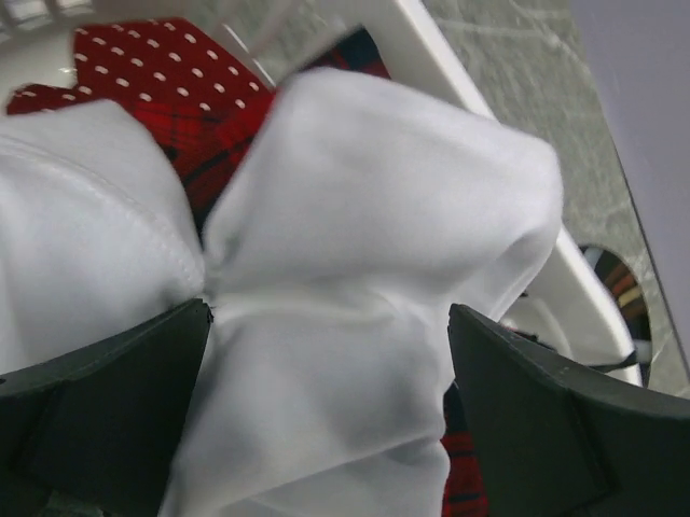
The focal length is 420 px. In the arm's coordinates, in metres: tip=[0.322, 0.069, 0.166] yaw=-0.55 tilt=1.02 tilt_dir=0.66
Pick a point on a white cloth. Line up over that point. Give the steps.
White cloth: pixel (380, 205)
Going straight down, the gripper lands at: (326, 311)
Error right in the image ≈ 0.008 m
Error up in the image ≈ 0.035 m
Image right, in the arm's axes = (cos(yaw), sin(yaw)) = (cos(-0.55), sin(-0.55)) = (0.853, -0.523)
Image up, in the arm's axes = (-sin(yaw), cos(yaw)) = (0.523, 0.853)
Move = error right × image right + error up × image up = 0.008 × (0.853, -0.523) + 0.035 × (0.523, 0.853) = (0.025, 0.026) m
Goal = tip + move = (0.322, 0.069) + (0.025, 0.026) = (0.347, 0.095) m
Distance to move = √(0.025² + 0.026²) = 0.036 m
Already lined up (within 0.02 m)? 0.036 ≥ 0.02, so no
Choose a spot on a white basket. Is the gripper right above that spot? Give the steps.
White basket: pixel (568, 307)
Going straight down, the gripper lands at: (326, 311)
Error right in the image ≈ 0.147 m
Error up in the image ≈ -0.003 m
Image right, in the arm's axes = (cos(yaw), sin(yaw)) = (cos(-0.55), sin(-0.55)) = (0.853, -0.523)
Image up, in the arm's axes = (-sin(yaw), cos(yaw)) = (0.523, 0.853)
Move = error right × image right + error up × image up = 0.147 × (0.853, -0.523) + (-0.003) × (0.523, 0.853) = (0.124, -0.079) m
Goal = tip + move = (0.322, 0.069) + (0.124, -0.079) = (0.446, -0.010) m
Distance to move = √(0.124² + (-0.079)²) = 0.147 m
Lined up (within 0.02 m)? 0.147 ≥ 0.02, so no
